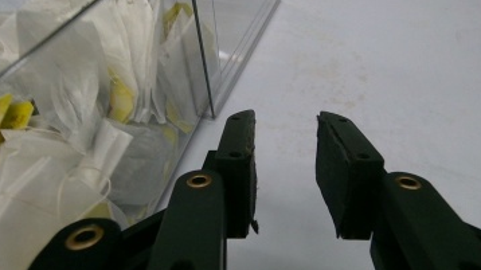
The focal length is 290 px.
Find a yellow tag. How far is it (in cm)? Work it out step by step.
Position in the image: (121, 96)
Edges: (120, 78), (122, 121)
Apparent size = sqrt((122 - 120)**2 + (121 - 78)**2) = 43 px
Physical size ~ 1.8 cm
Distance from the camera = focal length * physical size / apparent size = 290 * 1.8 / 43 = 12.1 cm
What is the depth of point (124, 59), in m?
0.13
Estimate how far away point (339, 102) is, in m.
0.20
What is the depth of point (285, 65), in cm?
23.2
